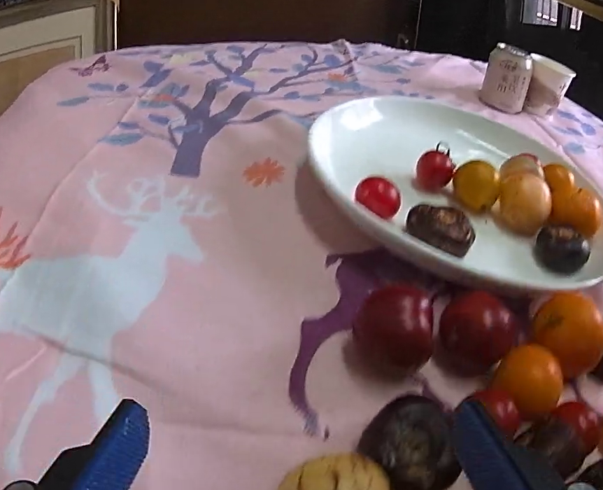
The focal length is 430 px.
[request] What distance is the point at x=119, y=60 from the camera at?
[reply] 55.6 cm.
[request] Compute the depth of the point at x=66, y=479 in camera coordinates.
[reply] 7.0 cm.
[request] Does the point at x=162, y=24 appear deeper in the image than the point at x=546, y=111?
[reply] Yes.
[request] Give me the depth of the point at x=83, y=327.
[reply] Around 19.5 cm.
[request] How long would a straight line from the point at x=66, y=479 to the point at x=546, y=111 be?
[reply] Around 66.5 cm.
